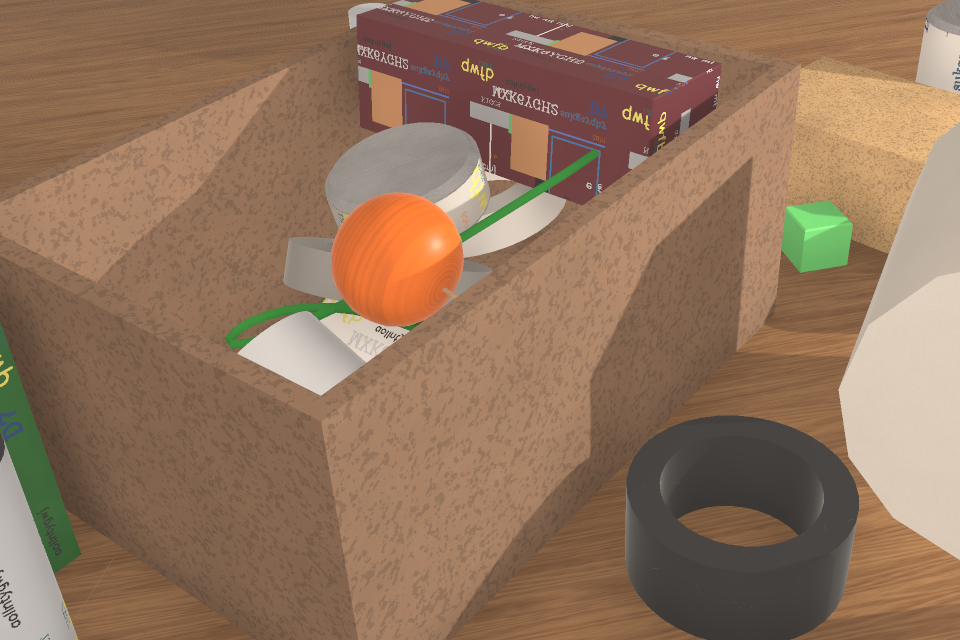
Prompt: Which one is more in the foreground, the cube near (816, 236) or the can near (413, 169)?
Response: The can

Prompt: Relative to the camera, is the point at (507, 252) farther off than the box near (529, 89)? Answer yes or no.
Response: Yes

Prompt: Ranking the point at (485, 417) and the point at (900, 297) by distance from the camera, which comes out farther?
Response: The point at (485, 417)

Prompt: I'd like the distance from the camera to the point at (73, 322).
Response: Approx. 51.7 cm

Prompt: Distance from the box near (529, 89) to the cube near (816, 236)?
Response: Approx. 24.9 cm

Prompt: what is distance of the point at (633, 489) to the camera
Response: Approx. 56.1 cm

